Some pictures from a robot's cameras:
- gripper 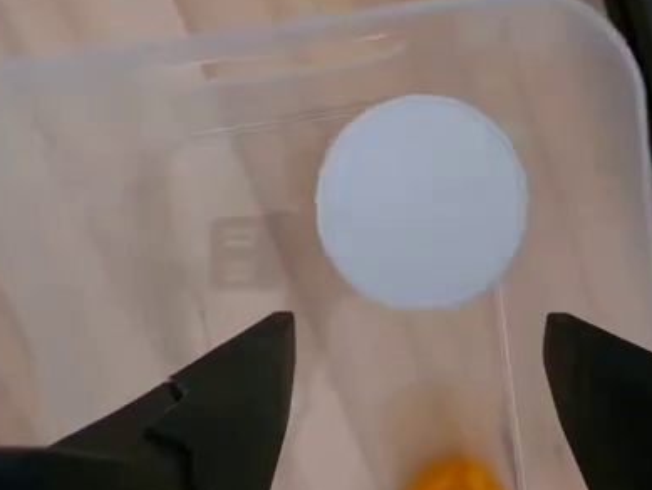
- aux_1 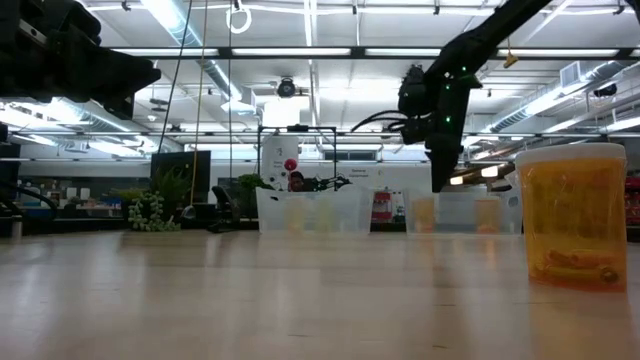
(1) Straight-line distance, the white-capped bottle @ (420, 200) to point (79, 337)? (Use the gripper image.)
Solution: 13.9 cm
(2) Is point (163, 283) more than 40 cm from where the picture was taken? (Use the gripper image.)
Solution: No
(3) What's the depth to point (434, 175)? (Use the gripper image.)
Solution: 11.5 cm
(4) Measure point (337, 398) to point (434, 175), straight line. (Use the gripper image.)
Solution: 10.9 cm
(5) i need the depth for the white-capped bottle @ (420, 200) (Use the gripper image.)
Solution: 11.6 cm
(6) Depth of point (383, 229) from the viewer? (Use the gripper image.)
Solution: 11.7 cm
